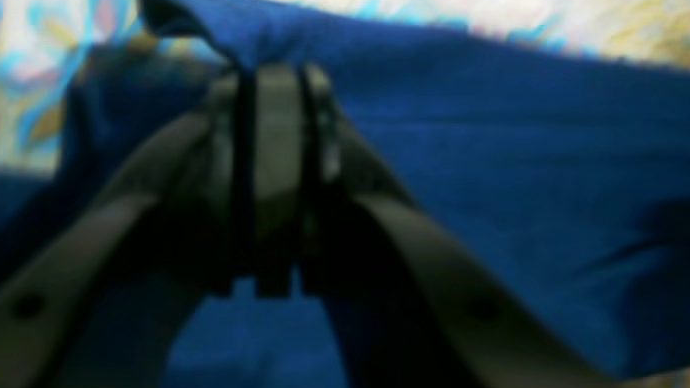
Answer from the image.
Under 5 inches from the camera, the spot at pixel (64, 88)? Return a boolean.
False
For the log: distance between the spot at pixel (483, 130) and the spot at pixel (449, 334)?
About 8.2 inches, straight-line.
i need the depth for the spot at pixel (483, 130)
Approximately 10.3 inches.
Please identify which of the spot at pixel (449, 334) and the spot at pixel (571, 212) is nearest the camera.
the spot at pixel (449, 334)
